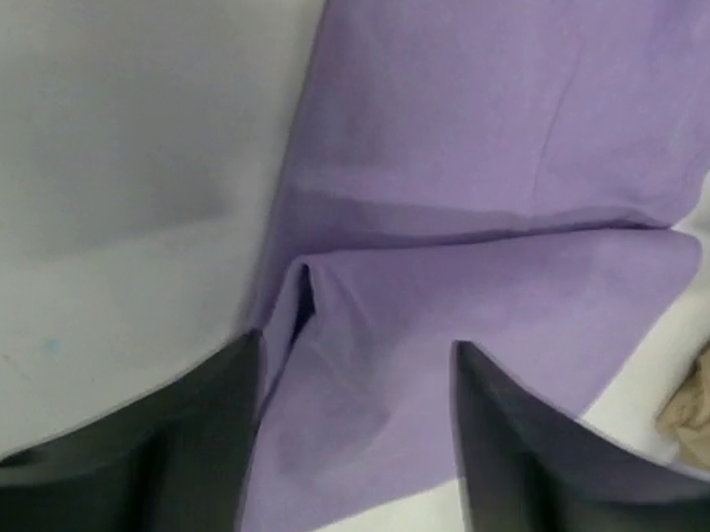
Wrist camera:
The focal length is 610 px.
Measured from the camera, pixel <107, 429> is 88 millimetres away.
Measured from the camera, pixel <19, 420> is 180 millimetres away.
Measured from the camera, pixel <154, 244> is 172 millimetres away.
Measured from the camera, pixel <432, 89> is 193 millimetres away.
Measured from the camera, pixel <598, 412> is 470 millimetres away.
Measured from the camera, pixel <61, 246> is 158 millimetres away.
